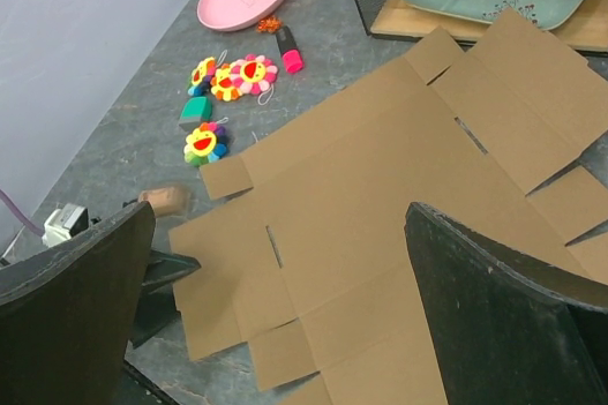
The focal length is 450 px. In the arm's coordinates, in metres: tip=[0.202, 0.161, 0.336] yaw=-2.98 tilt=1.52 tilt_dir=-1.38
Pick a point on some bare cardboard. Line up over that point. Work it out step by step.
Bare cardboard: pixel (477, 134)
Spot straight below the gripper: (441, 379)
Gap right in the picture ≈ 0.088 m
Gap up in the picture ≈ 0.237 m
Picture right, in the arm's axes = (cos(yaw), sin(yaw)) = (cos(-2.98), sin(-2.98)) = (-0.987, -0.161)
Picture up, in the arm's axes = (-sin(yaw), cos(yaw)) = (0.161, -0.987)
Move = gap right × picture right + gap up × picture up = 0.088 × (-0.987, -0.161) + 0.237 × (0.161, -0.987) = (-0.049, -0.248) m
New position = tip + move = (0.202, 0.161) + (-0.049, -0.248) = (0.153, -0.087) m
Distance to move = √((-0.049)² + (-0.248)²) = 0.253 m
Lined up before moving (within 0.02 m)? 0.253 ≥ 0.02, so no
